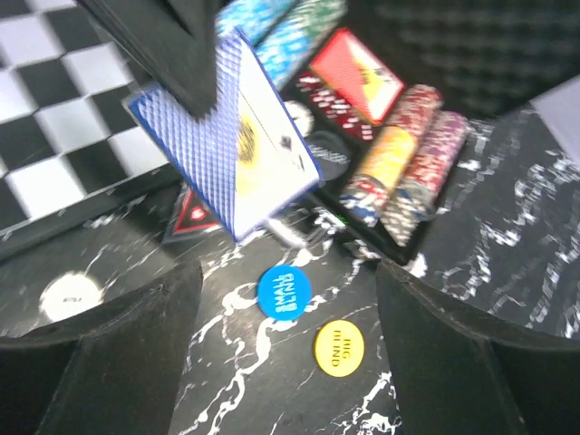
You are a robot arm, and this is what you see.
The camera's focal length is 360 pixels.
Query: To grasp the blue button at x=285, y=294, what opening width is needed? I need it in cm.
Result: The estimated width of the blue button at x=285, y=294 is 5.0 centimeters.
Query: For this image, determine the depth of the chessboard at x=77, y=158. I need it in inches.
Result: The depth of the chessboard at x=77, y=158 is 10.2 inches.
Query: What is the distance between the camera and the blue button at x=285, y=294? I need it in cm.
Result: From the viewpoint of this photo, the blue button at x=285, y=294 is 31.8 centimeters away.
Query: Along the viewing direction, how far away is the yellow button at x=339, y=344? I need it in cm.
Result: Relative to the camera, the yellow button at x=339, y=344 sits at a depth of 33.0 centimeters.
